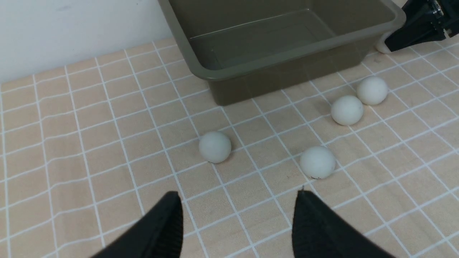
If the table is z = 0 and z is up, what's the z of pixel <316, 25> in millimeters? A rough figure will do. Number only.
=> 0
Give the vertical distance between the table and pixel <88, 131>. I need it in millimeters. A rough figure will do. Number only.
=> 0
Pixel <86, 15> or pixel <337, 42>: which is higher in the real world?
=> pixel <337, 42>
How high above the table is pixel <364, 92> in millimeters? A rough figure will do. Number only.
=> 27
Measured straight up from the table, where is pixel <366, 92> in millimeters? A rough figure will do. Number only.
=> 28
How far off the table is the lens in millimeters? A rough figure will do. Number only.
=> 346
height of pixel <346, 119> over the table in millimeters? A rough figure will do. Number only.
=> 24
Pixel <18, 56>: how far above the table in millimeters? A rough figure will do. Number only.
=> 33
